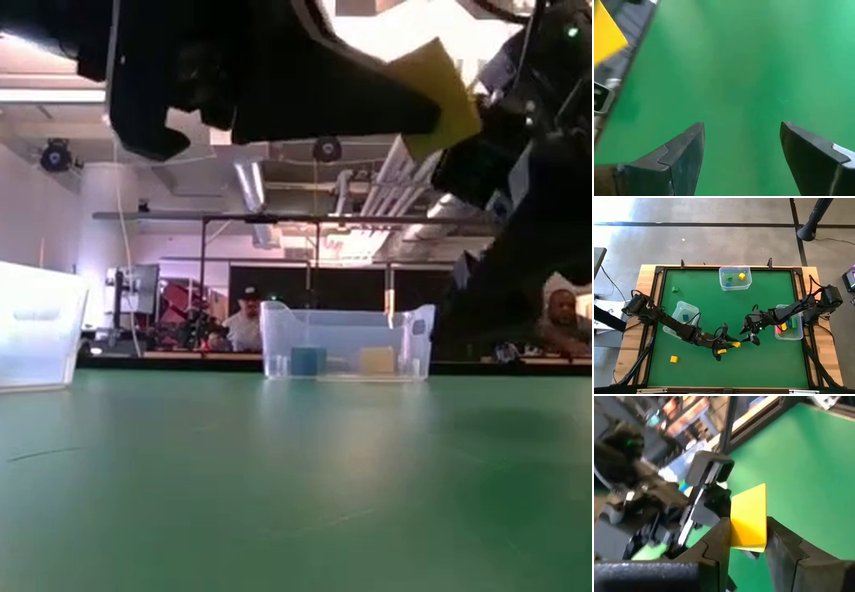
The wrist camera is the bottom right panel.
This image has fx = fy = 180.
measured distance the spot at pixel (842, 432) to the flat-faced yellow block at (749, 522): 288 millimeters
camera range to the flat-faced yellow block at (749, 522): 91 millimeters
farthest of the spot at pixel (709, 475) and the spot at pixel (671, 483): the spot at pixel (671, 483)
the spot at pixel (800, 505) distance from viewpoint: 244 millimeters
